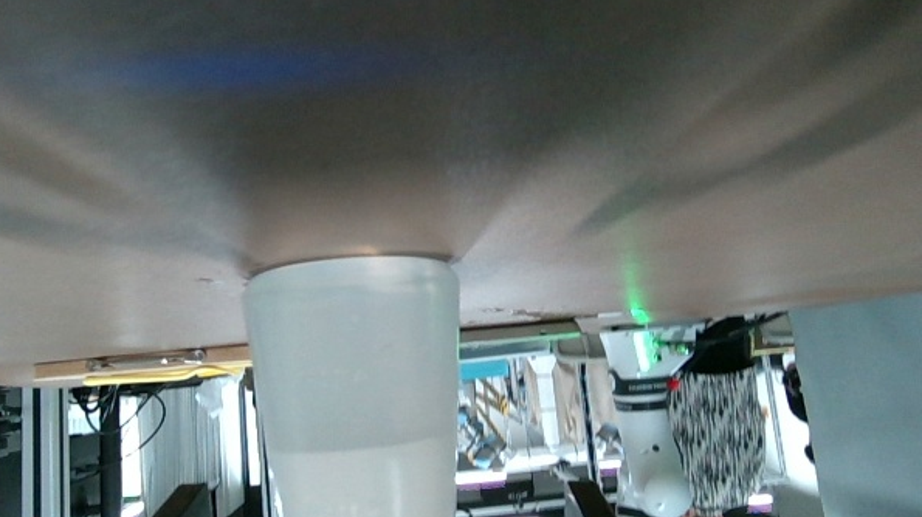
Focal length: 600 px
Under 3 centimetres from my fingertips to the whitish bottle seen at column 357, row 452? Yes
